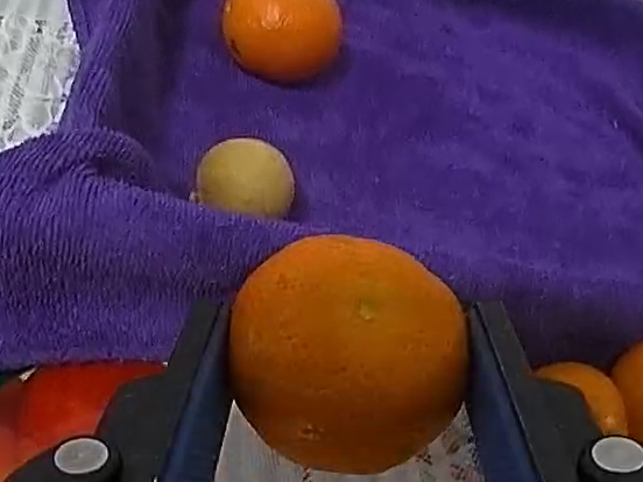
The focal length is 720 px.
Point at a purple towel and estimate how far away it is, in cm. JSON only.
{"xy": [475, 122], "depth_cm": 27.1}
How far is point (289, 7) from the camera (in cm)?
23.4
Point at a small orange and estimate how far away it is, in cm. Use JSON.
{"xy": [280, 25], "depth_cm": 23.2}
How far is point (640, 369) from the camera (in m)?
0.165
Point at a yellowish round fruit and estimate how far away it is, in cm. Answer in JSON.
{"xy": [245, 176], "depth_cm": 18.1}
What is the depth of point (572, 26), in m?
0.352
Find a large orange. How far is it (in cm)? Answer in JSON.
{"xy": [346, 355], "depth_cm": 9.9}
